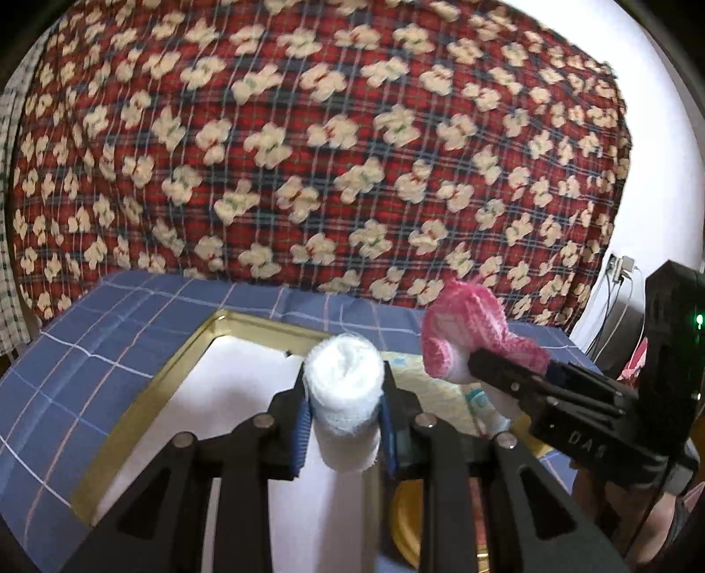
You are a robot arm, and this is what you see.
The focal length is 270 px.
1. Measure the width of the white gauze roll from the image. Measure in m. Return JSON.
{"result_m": 0.025}
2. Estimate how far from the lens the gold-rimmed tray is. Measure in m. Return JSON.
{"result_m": 0.171}
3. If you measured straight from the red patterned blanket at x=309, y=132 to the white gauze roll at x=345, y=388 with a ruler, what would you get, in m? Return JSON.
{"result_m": 0.398}
